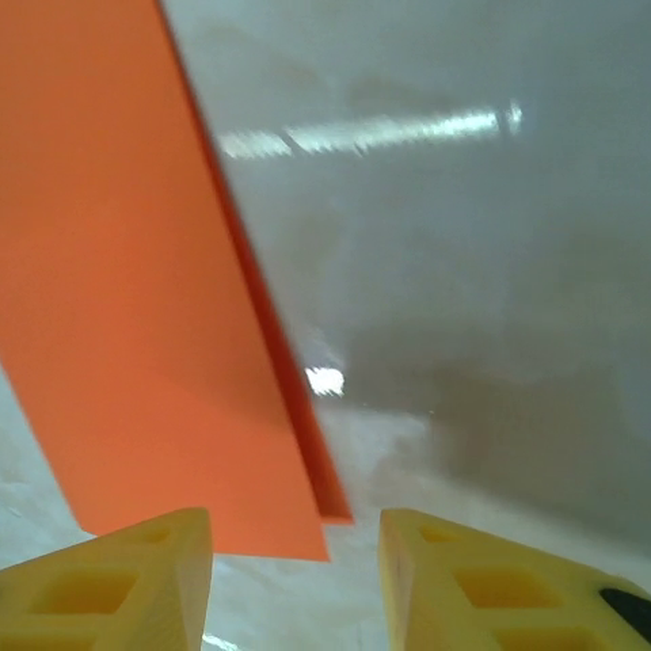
fingers to the orange sheet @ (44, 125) forward along the tool axis: 2.2 inches
the orange sheet vertical misalignment, end effector frame: up: 2.5 inches
the orange sheet offset left or right of the gripper: left: 2.2 inches
